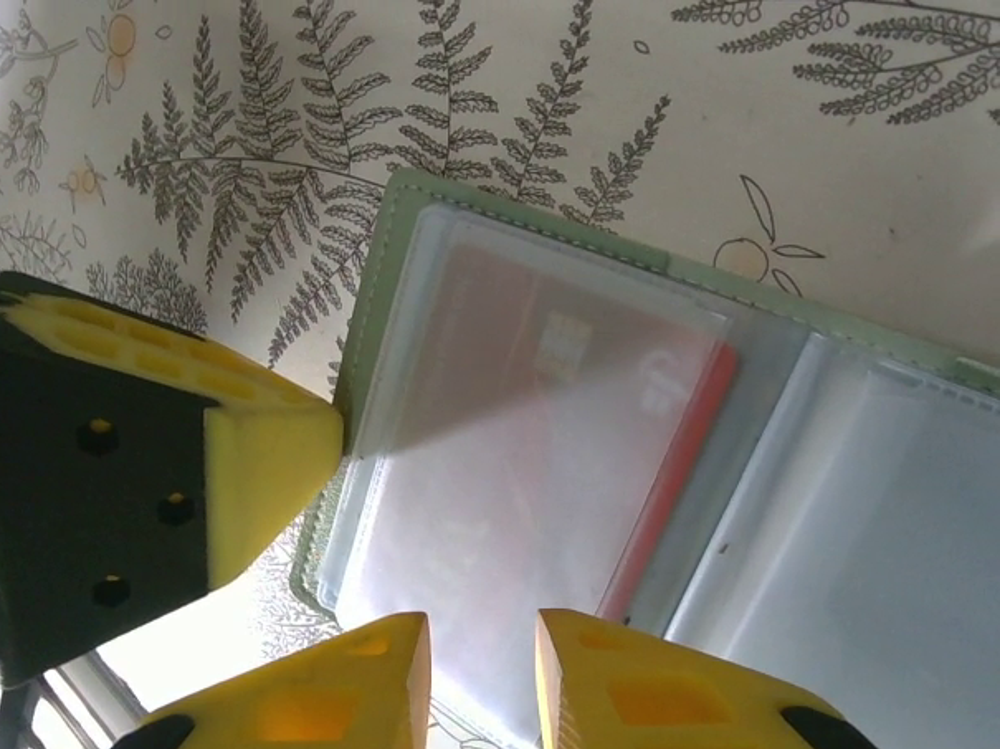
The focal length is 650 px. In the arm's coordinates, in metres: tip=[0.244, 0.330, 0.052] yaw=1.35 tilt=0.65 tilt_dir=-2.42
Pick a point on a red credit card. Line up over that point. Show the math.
Red credit card: pixel (562, 430)
Where the gripper would land: (565, 579)
Gap right in the picture ≈ 0.000 m
Gap up in the picture ≈ 0.028 m
Picture right, in the arm's axes = (cos(yaw), sin(yaw)) = (cos(1.35), sin(1.35)) = (0.219, 0.976)
Picture up, in the arm's axes = (-sin(yaw), cos(yaw)) = (-0.976, 0.219)
Move = gap right × picture right + gap up × picture up = 0.000 × (0.219, 0.976) + 0.028 × (-0.976, 0.219) = (-0.027, 0.006) m
Target = tip + move = (0.244, 0.330) + (-0.027, 0.006) = (0.217, 0.336) m
Length of the move = √((-0.027)² + 0.006²) = 0.028 m
Already lined up (within 0.02 m)? 0.028 ≥ 0.02, so no
